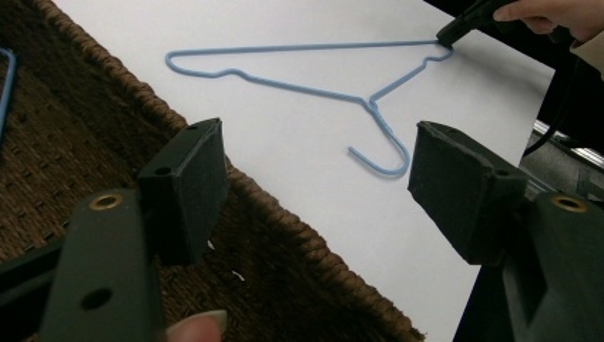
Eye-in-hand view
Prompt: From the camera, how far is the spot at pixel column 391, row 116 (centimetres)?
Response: 34.5 centimetres

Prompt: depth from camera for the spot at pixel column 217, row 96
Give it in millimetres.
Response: 304 millimetres

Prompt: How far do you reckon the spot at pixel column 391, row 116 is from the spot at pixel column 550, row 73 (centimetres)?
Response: 33.8 centimetres

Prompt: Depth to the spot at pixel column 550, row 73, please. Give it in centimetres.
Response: 48.5 centimetres

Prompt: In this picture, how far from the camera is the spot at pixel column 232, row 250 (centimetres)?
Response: 17.3 centimetres

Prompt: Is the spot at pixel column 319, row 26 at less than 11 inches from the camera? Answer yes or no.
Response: no

